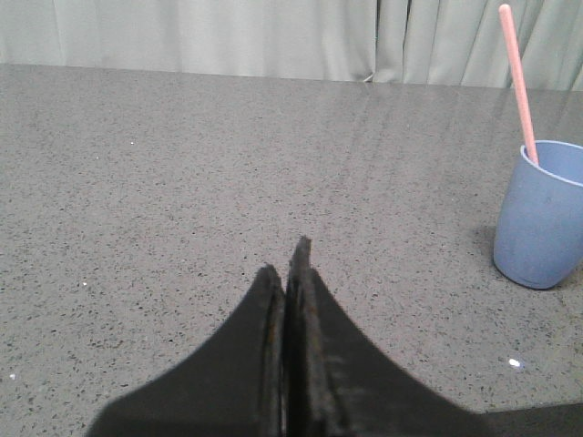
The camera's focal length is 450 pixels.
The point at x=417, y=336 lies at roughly 31.7 cm from the camera.
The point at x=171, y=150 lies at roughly 51.9 cm from the camera.
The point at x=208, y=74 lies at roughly 76.7 cm from the camera.
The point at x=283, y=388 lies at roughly 9.0 cm from the camera.
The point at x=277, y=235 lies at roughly 40.1 cm from the camera.
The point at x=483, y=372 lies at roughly 29.6 cm from the camera.
